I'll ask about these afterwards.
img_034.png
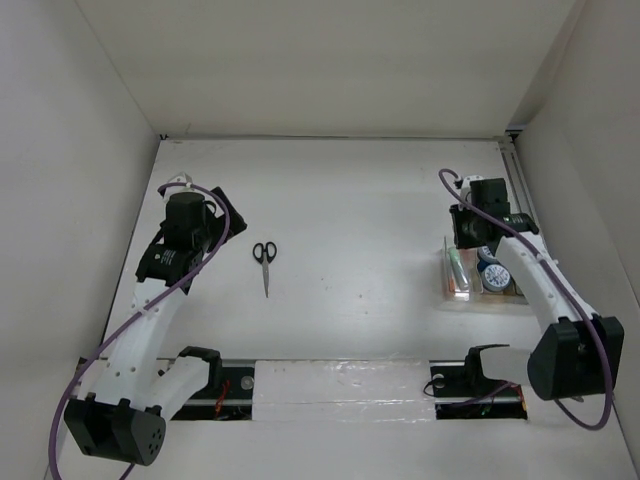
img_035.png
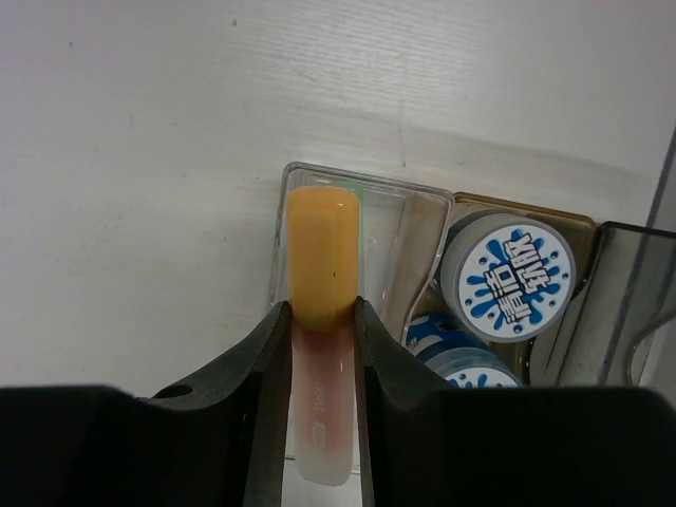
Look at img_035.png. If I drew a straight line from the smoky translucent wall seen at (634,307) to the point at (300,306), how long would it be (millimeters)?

241mm

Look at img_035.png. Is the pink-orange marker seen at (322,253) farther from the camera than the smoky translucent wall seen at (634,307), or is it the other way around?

The smoky translucent wall

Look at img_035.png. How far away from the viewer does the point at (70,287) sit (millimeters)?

251mm

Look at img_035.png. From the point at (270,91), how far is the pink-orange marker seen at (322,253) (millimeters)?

143mm

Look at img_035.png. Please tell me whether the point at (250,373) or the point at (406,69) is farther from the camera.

The point at (406,69)

